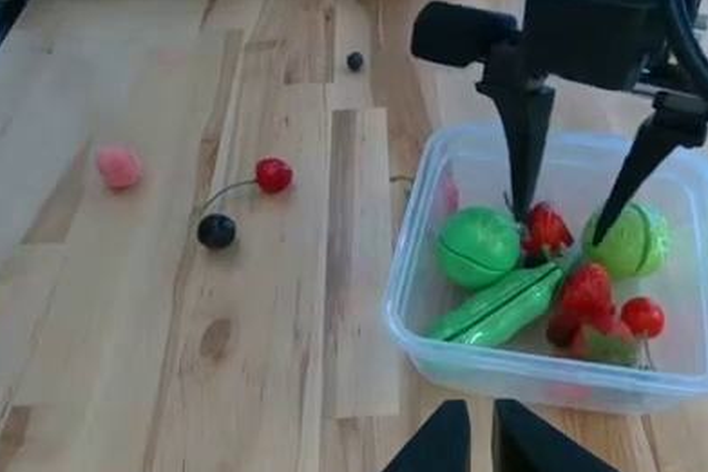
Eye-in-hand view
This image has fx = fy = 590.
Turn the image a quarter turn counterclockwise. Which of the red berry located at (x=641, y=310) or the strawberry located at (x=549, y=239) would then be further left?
the strawberry
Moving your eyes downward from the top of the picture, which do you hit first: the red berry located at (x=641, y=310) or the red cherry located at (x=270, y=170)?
the red cherry
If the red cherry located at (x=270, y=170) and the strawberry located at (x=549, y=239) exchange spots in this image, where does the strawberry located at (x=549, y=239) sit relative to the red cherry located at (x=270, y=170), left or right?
left
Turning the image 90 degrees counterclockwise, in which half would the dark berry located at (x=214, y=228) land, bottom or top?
bottom
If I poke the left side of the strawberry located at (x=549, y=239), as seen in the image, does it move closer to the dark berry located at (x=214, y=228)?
no
